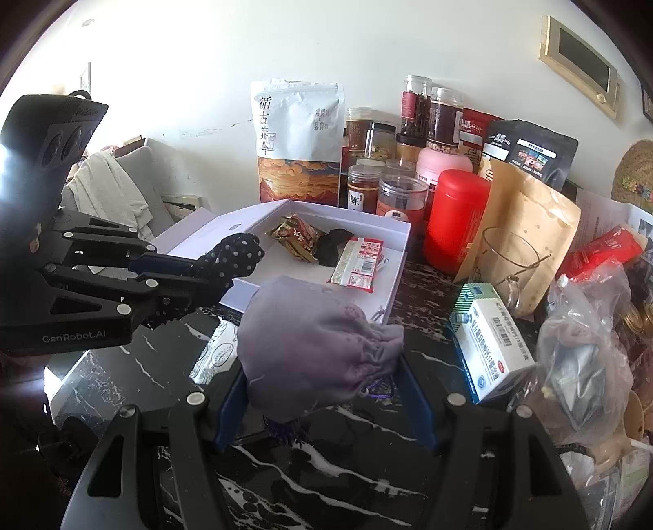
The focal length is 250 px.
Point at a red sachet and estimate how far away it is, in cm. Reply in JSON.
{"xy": [359, 262], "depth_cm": 35.0}
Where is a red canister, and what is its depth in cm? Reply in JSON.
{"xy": [454, 216], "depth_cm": 31.6}
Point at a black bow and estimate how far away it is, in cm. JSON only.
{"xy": [332, 246], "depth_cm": 39.8}
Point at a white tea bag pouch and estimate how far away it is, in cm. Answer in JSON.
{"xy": [299, 138], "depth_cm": 38.0}
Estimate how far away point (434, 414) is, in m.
0.064
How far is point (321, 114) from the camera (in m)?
0.345
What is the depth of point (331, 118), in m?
0.347
